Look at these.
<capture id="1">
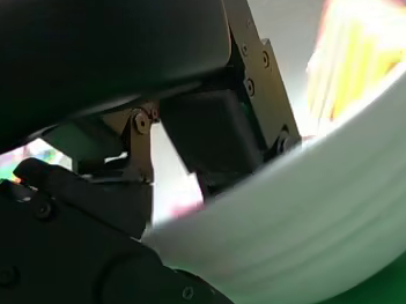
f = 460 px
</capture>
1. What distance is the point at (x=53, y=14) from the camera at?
7 cm, roughly.
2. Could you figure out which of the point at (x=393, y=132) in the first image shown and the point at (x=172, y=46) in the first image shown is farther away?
The more distant is the point at (x=393, y=132) in the first image shown.
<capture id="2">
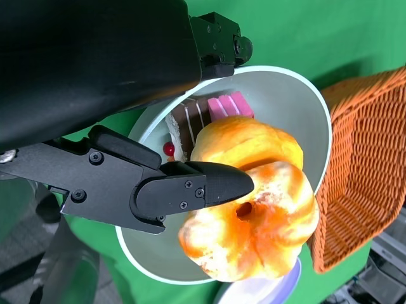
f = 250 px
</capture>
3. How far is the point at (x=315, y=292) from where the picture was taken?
About 64 cm.
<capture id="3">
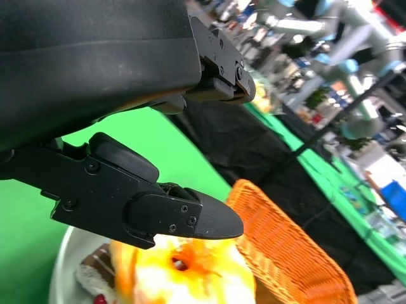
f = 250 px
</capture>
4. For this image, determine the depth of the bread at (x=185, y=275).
Somewhere near 19 cm.
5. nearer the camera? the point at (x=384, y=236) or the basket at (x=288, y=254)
That's the basket at (x=288, y=254).
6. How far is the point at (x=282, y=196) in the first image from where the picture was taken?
Estimated at 12 cm.
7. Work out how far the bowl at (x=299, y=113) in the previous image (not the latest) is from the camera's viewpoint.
About 26 cm.
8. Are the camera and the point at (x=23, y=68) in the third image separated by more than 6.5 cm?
no
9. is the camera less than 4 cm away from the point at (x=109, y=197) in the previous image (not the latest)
no
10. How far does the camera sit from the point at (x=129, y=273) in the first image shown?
It's roughly 11 cm from the lens.
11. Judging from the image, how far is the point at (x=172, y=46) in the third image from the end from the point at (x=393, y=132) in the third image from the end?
Straight line: 6 cm.
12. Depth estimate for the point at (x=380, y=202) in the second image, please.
The depth is 43 cm.
